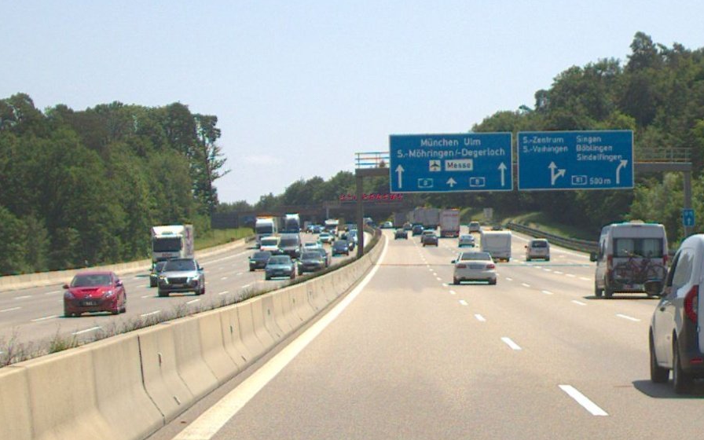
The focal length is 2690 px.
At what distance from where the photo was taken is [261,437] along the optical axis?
22183mm

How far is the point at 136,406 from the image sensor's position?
21.1 metres

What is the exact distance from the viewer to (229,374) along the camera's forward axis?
97.2 feet

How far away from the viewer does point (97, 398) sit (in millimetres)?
19072

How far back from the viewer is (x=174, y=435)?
22.1 meters

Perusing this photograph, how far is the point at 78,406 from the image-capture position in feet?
58.3
